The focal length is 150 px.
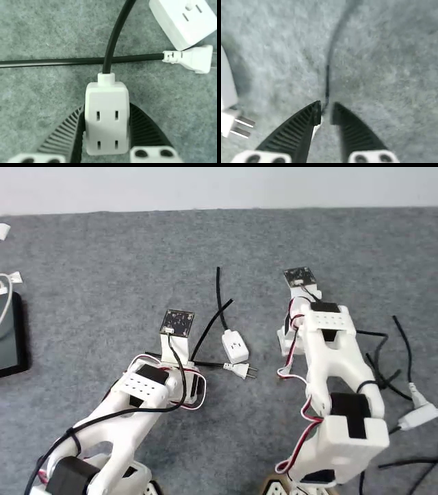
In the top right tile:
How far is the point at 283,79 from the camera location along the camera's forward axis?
0.127 metres

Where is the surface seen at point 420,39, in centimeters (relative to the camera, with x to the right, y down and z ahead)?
(6.8, -3.3, 11.9)

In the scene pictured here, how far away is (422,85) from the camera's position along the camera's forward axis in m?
0.129

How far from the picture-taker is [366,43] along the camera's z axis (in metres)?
0.120

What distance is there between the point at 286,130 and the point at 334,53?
0.217 feet

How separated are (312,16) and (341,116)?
0.077 metres

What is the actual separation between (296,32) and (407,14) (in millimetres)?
84

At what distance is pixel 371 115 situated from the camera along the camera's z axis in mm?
137

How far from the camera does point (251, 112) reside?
0.134 meters

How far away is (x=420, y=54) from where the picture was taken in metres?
0.122

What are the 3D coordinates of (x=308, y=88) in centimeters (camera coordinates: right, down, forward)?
(-2.1, 0.6, 12.9)

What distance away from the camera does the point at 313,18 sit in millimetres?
115

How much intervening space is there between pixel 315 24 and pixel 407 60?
7.8cm

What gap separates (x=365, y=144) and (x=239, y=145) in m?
0.124

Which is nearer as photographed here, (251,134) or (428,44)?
(428,44)

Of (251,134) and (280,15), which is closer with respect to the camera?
(280,15)

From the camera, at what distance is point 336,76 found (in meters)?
0.127

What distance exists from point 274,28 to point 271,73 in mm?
35

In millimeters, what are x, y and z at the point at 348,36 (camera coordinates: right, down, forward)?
(12, -35, 118)

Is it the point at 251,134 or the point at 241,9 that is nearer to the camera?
the point at 241,9

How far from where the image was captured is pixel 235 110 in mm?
129
